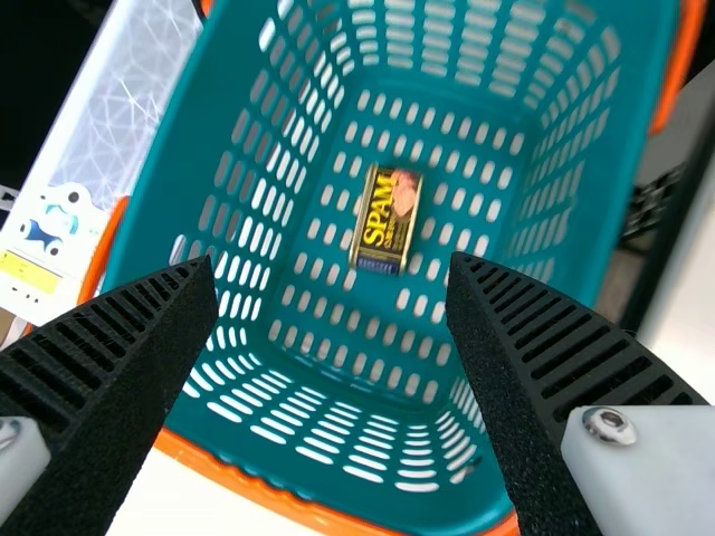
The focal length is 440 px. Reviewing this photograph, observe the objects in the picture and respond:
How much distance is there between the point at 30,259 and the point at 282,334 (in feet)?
1.202

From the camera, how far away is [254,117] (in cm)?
33.0

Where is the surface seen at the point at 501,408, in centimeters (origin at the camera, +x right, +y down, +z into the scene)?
(3.1, 3.2, 9.5)

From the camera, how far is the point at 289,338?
44.0 cm

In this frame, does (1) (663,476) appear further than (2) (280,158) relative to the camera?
No

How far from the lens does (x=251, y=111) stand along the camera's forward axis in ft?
1.066

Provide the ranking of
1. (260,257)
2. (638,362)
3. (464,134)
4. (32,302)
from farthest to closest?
1. (32,302)
2. (464,134)
3. (260,257)
4. (638,362)

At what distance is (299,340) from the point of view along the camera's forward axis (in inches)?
17.24

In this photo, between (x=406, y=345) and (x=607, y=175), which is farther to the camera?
(x=406, y=345)

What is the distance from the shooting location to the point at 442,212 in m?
0.433

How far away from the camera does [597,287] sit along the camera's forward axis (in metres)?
0.211

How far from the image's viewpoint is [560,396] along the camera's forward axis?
0.259ft

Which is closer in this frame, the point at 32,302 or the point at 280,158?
the point at 280,158

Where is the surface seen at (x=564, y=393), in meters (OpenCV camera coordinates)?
(0.038, 0.024, 0.079)

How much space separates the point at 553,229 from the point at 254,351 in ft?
0.930

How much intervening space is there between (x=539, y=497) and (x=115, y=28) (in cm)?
71.8

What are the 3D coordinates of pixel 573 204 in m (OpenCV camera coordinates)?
(0.131, -0.034, 0.262)

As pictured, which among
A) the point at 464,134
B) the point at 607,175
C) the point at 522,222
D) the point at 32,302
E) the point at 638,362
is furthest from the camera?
the point at 32,302

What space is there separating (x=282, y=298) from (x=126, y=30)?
445mm

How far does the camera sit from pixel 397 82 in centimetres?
45.1

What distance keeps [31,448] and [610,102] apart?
30.4cm

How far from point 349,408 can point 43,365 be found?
0.318 metres

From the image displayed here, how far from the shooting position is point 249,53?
0.985 feet
